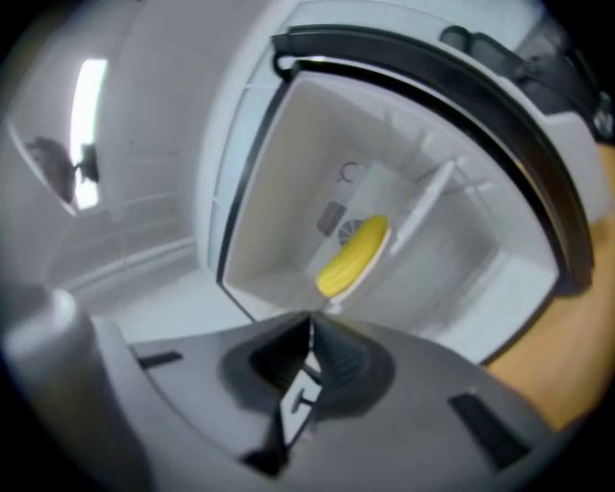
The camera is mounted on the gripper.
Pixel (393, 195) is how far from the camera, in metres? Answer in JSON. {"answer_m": 0.271}
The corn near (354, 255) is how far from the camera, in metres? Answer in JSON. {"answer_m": 0.188}
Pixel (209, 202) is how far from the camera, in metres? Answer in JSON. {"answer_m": 1.342}
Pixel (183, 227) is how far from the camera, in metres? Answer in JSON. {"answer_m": 1.834}
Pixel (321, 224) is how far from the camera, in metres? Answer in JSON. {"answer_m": 0.357}
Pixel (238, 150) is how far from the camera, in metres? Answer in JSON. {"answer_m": 0.987}
